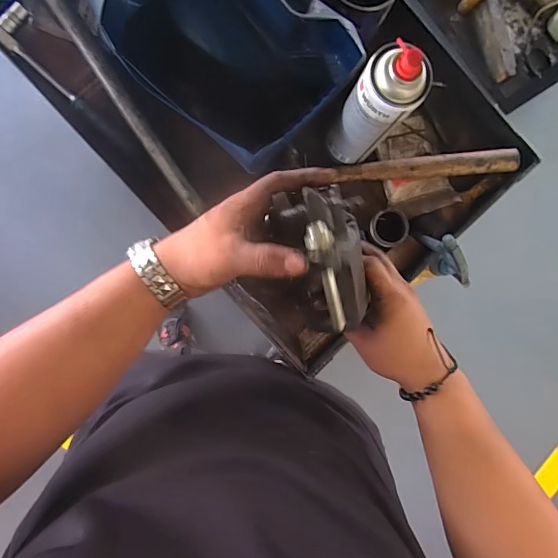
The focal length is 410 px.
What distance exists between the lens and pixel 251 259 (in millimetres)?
290

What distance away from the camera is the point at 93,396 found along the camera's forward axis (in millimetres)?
319

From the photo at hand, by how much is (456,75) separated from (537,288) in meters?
1.427

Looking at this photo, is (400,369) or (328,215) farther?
(400,369)

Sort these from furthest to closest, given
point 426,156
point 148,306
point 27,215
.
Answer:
point 27,215 > point 426,156 > point 148,306

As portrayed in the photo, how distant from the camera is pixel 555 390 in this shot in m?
1.626

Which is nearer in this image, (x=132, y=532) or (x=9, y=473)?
(x=132, y=532)

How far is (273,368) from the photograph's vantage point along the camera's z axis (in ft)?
1.711

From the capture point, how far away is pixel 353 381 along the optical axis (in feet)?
3.441

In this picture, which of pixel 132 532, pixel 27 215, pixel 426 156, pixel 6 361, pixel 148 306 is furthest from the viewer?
pixel 27 215

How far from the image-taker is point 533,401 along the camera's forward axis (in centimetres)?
170.8

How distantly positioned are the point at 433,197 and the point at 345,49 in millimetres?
234

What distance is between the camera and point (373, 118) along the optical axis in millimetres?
432

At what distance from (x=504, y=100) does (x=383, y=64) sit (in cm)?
126.1

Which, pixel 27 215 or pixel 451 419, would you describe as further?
pixel 27 215

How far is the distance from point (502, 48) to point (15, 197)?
67.91 inches

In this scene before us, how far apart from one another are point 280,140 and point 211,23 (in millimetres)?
235

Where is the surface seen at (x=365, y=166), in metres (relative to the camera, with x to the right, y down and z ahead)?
(0.120, -0.156, 0.563)

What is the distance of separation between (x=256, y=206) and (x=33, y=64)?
411 mm

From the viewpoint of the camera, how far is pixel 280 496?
0.241 m

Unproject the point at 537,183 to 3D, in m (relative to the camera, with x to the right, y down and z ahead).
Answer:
(1.020, -0.376, 1.603)

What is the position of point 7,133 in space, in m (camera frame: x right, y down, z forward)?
(-0.898, -0.481, 1.345)

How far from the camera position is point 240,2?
553 mm
